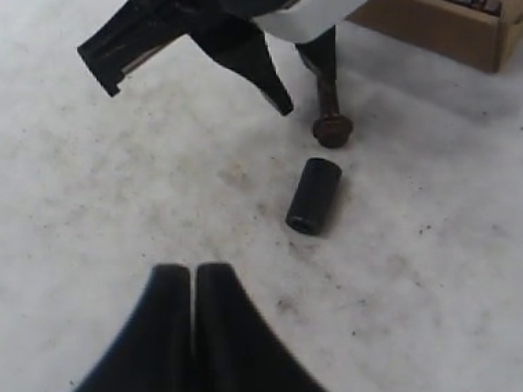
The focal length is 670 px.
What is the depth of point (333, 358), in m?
0.293
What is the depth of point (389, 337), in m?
0.291
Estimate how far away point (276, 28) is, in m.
0.208
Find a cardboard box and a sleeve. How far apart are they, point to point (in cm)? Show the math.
Cardboard box: pixel (439, 33), depth ~ 34.5 cm
Sleeve: pixel (313, 193), depth ~ 32.0 cm
Offset in the image plane ~ 10.4 cm
Depth offset = 34.5 - 32.0 = 2.5 cm
Total distance = sqrt(offset in the image plane**2 + depth offset**2) = sqrt(10.4**2 + 2.5**2) = 10.7 cm
